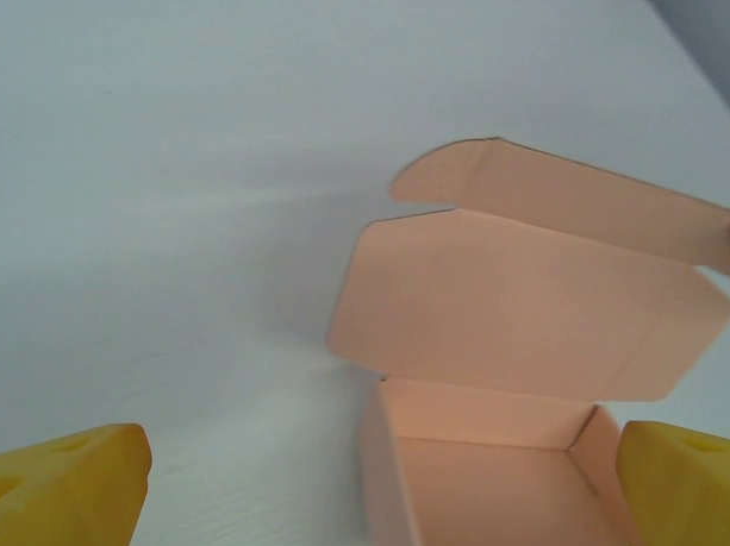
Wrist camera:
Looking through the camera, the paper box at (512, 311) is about 211 mm away.
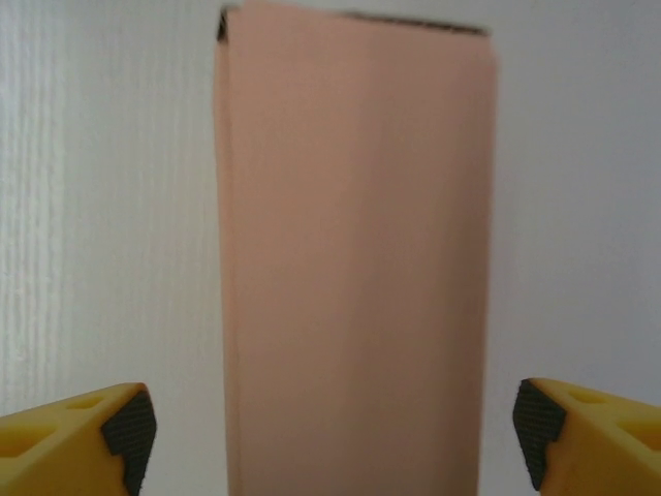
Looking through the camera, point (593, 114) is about 173 mm away.
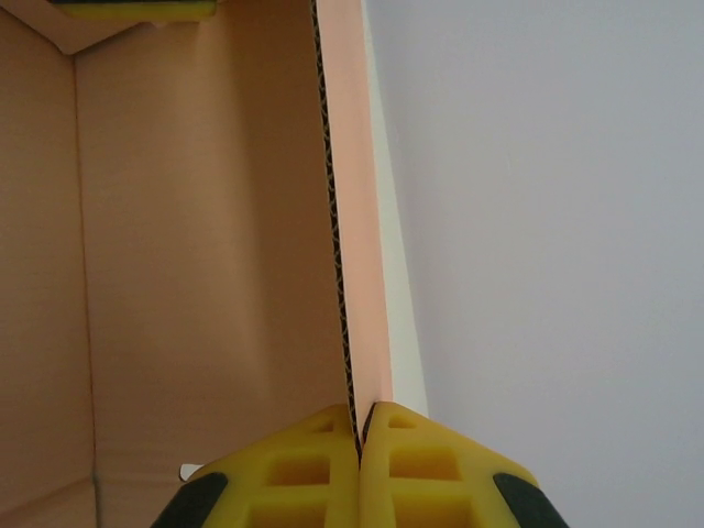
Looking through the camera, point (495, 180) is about 444 mm away.
